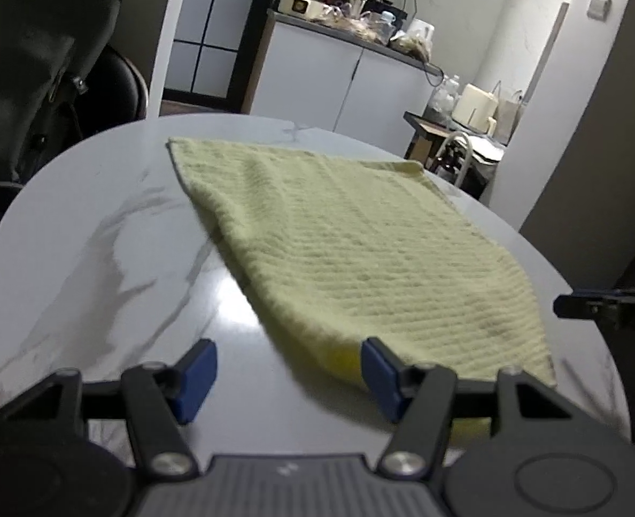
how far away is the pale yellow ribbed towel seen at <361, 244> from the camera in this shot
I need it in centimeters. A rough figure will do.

31 centimeters

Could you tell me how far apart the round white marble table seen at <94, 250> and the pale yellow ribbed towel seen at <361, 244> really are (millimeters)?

197 millimeters

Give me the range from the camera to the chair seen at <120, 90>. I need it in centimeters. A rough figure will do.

60 centimeters

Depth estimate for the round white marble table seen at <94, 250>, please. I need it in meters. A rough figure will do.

0.21 meters

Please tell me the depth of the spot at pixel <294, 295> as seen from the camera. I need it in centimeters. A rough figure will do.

24 centimeters

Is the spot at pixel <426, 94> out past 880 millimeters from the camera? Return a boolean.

True

